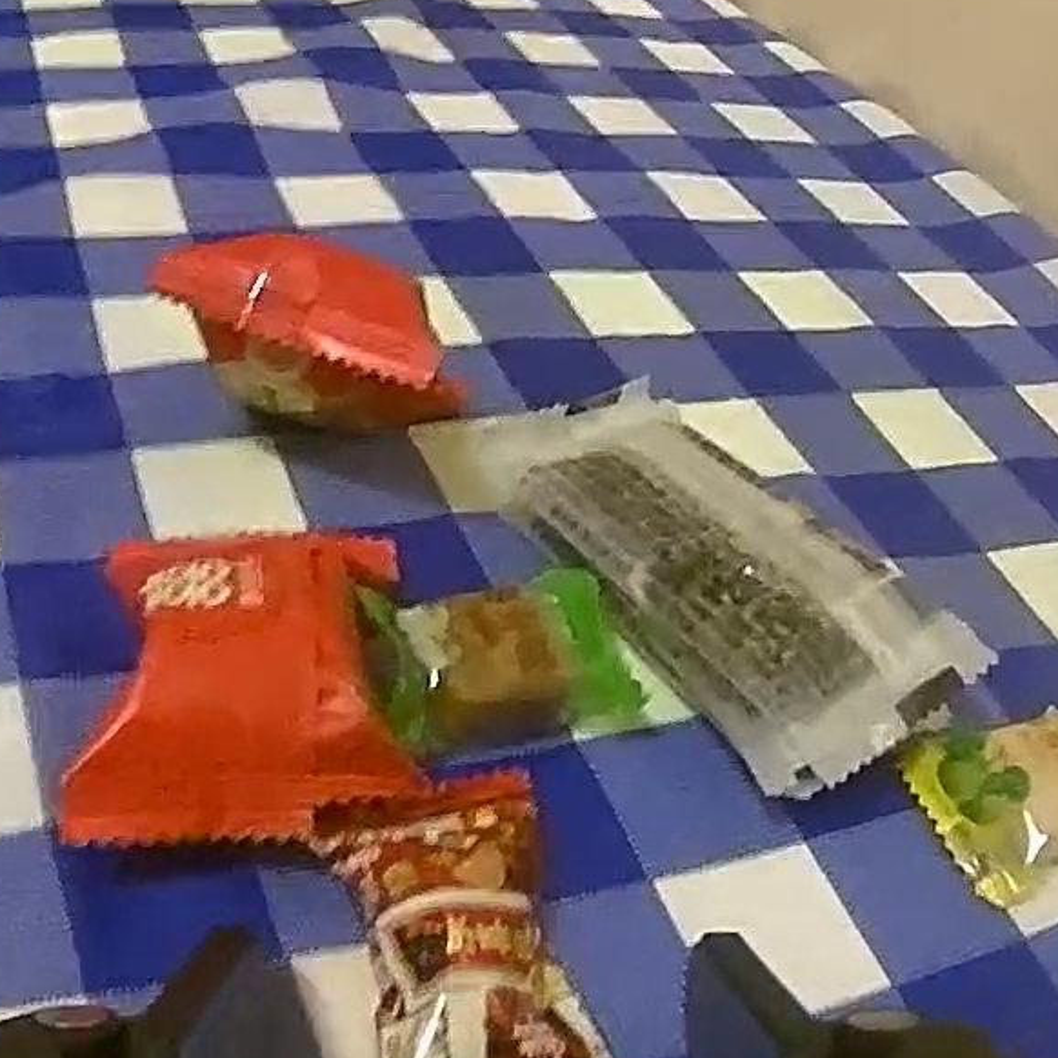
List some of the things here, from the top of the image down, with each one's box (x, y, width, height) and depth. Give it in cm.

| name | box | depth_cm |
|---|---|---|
| red snack packet | [151, 233, 314, 198] | 22.1 |
| clear plastic snack packet | [484, 391, 510, 407] | 20.9 |
| red snack packet | [58, 536, 369, 307] | 17.5 |
| clear plastic snack packet | [356, 567, 291, 191] | 20.6 |

